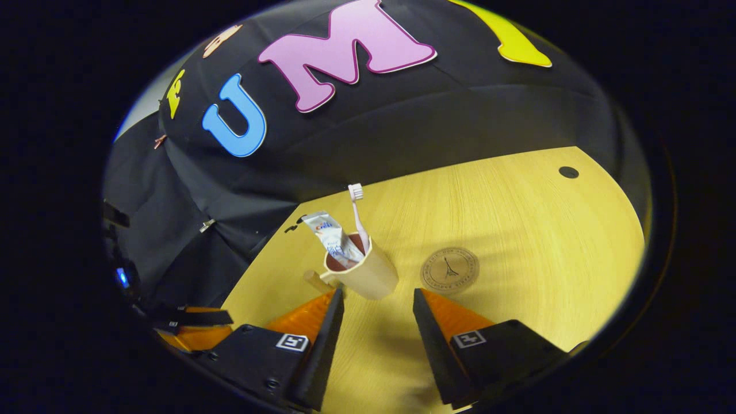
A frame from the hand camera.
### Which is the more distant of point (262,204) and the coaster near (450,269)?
point (262,204)

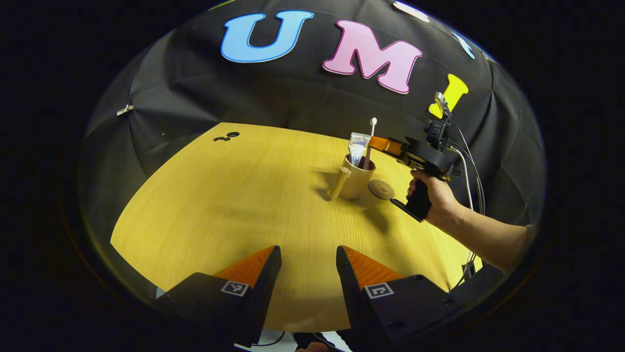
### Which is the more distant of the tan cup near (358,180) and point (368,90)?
point (368,90)

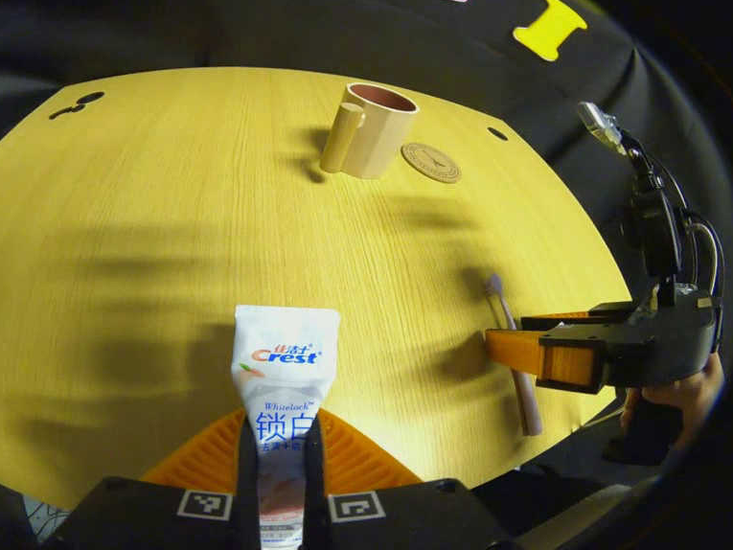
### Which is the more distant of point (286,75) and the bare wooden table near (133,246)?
point (286,75)

